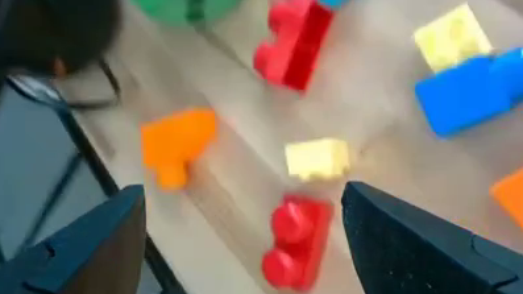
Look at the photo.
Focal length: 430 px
Suppose the image is mirrored so that its top and bottom trade places. Is the blue brick at pixel (x=478, y=92) then on the left or right side? Right.
To hold on to the blue brick at pixel (x=478, y=92) with a single half-width crop, which side should I cut away, right or left? Left.
